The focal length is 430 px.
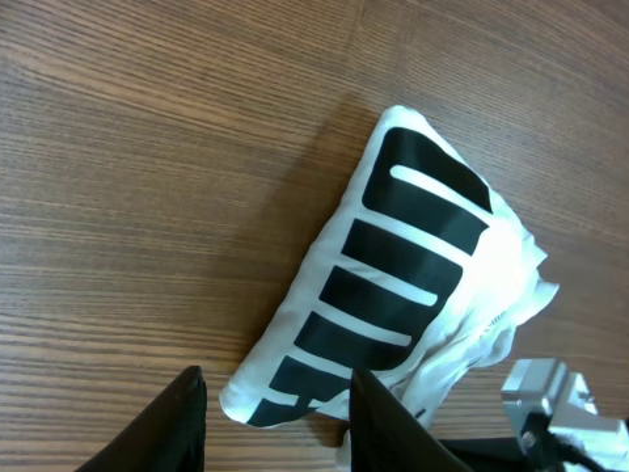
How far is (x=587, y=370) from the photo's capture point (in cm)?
46.9

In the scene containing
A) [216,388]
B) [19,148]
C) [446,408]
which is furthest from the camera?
[446,408]

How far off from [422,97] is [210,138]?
0.454 feet

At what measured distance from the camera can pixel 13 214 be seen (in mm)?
199

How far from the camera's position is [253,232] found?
0.26m

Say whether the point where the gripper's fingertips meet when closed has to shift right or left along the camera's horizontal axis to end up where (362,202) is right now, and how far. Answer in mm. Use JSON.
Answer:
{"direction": "right", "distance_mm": 34}

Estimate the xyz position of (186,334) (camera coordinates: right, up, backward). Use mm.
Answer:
(-80, -62, -260)

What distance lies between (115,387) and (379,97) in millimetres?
240

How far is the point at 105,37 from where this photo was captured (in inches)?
7.61

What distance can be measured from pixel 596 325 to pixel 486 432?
155 millimetres

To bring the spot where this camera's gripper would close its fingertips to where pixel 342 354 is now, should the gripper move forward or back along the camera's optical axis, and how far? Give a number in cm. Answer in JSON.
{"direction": "forward", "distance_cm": 15.0}

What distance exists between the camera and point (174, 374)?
26.6cm

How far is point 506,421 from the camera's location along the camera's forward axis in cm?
43.8

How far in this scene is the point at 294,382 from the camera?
0.786 ft

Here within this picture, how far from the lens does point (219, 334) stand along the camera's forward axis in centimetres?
27.0

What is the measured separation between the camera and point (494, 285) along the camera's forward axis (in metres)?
0.28

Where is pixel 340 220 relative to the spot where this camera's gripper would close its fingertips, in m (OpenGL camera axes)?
(0.022, 0.042, -0.148)

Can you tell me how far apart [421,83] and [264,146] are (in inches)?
4.32

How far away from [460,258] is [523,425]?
0.09 metres

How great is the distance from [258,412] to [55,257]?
0.14m

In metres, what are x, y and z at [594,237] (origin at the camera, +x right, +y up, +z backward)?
(0.249, -0.002, -0.397)

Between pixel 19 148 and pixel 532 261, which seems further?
pixel 532 261

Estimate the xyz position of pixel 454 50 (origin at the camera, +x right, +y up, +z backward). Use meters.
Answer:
(0.088, 0.117, -0.275)

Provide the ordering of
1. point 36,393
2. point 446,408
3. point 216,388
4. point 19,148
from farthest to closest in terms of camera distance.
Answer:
1. point 446,408
2. point 216,388
3. point 36,393
4. point 19,148

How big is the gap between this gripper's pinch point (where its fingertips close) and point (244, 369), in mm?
157

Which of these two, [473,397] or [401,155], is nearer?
[401,155]

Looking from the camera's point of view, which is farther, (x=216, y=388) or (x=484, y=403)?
(x=484, y=403)
